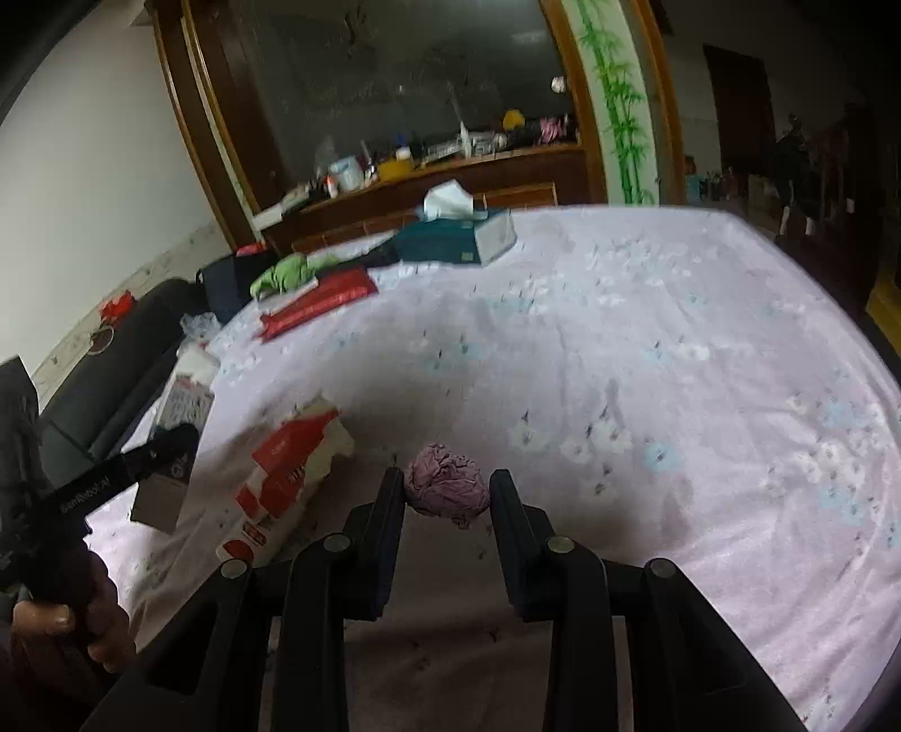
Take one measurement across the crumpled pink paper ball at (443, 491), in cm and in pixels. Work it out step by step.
True size ≈ 2.4 cm
Opposite edges: (430, 516), (463, 456)
Size in pixels = √((463 - 430)² + (516 - 456)²) = 68 px
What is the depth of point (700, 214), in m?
0.401
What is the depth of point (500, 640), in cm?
11.4
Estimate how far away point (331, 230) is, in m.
1.065
